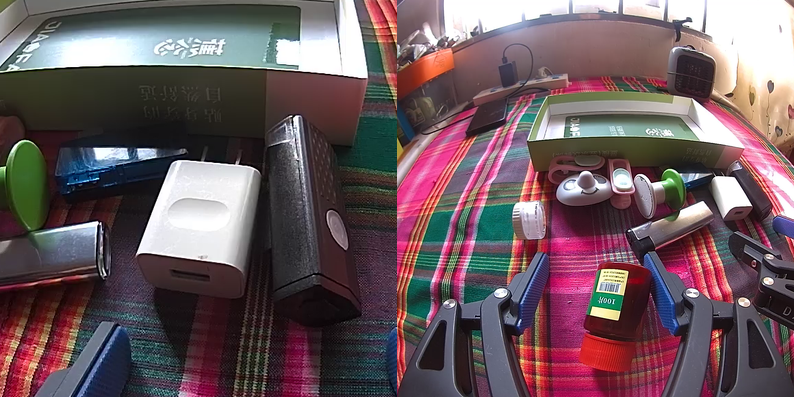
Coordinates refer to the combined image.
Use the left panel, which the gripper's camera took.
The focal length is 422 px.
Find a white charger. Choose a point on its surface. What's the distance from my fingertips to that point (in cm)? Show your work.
Where the fingertips would meet: pixel (258, 336), depth ≈ 12.9 cm
White charger: pixel (200, 231), depth ≈ 12.3 cm
Forward = object depth − fingertip depth = 12.3 − 12.9 = -0.6 cm
Right of the fingertips ≈ -1.7 cm
Down from the fingertips ≈ -3.3 cm
Distance = √(forward² + right² + down²) = √((-0.6)² + (-1.7)² + (-3.3)²) = 3.8 cm
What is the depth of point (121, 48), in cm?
22.2
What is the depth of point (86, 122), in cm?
17.4
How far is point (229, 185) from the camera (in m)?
0.13
